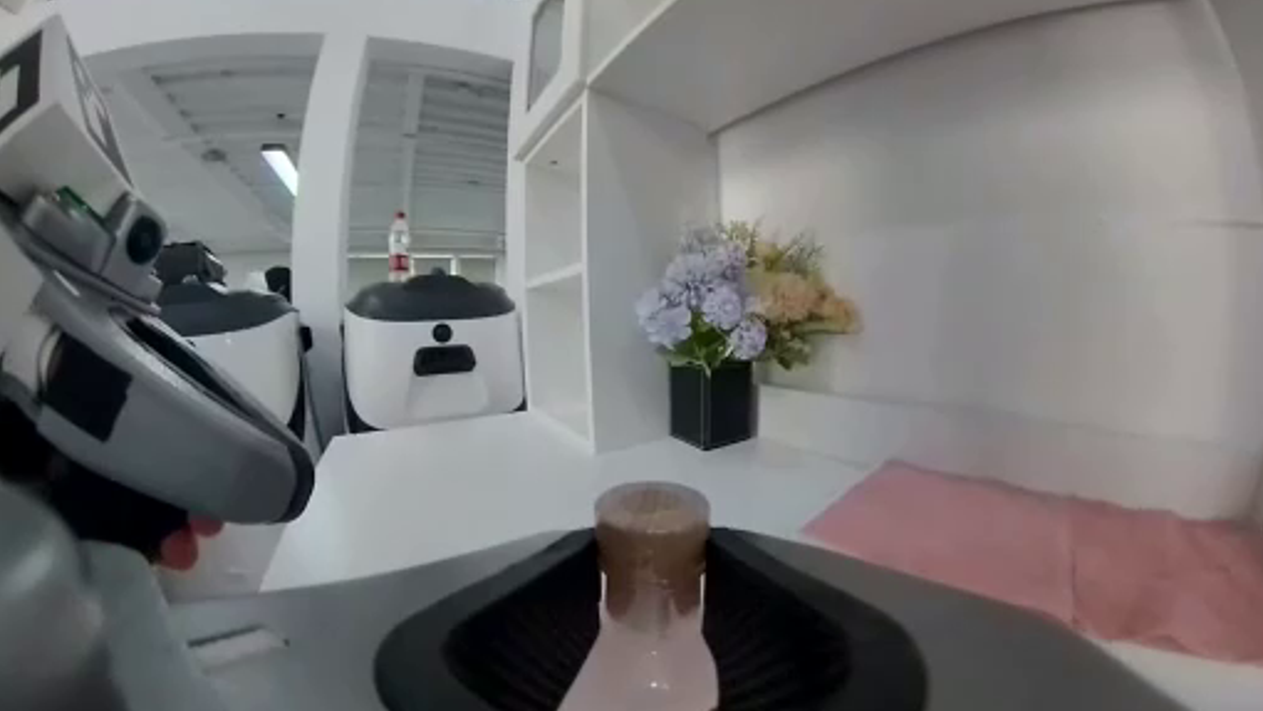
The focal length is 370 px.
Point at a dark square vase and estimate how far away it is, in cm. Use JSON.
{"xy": [711, 402], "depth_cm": 47.6}
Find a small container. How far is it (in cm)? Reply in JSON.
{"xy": [650, 585], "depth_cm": 8.5}
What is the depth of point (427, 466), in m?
0.421
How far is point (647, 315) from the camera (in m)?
0.399
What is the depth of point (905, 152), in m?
0.357
